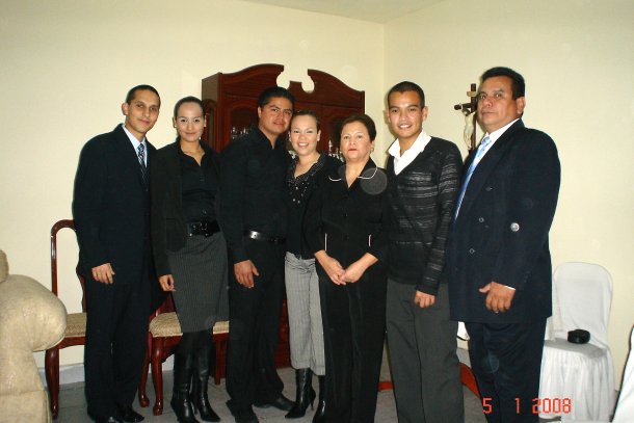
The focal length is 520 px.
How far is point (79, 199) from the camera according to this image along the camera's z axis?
2.49 meters

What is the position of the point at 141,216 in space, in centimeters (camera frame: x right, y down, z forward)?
(-88, 3, 259)

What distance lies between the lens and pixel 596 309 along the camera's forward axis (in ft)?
9.08

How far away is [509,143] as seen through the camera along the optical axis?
2012 mm

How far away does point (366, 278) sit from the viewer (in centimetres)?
222

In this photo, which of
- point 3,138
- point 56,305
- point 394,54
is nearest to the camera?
point 56,305

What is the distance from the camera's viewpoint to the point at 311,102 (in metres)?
3.82

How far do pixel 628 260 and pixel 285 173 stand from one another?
1901 mm

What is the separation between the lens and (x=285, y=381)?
3336 millimetres

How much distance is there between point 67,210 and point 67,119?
0.61 metres

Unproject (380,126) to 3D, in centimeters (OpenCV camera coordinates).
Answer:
(58, -77, 466)

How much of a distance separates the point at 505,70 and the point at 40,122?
2841 millimetres

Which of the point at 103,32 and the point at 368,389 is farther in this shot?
the point at 103,32

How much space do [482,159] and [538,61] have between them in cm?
153

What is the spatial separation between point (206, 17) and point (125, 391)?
2.64 metres

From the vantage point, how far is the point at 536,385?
6.53ft

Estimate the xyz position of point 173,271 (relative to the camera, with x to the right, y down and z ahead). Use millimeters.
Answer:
(-702, 294, 2514)

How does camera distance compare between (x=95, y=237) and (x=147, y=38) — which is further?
(x=147, y=38)

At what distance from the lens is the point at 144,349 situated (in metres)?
2.72

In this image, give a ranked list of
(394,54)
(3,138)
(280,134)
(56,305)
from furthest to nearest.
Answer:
(394,54) → (3,138) → (280,134) → (56,305)

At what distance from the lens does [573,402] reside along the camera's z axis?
2.55 metres

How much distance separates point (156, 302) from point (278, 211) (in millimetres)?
935

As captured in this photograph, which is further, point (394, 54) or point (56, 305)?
point (394, 54)
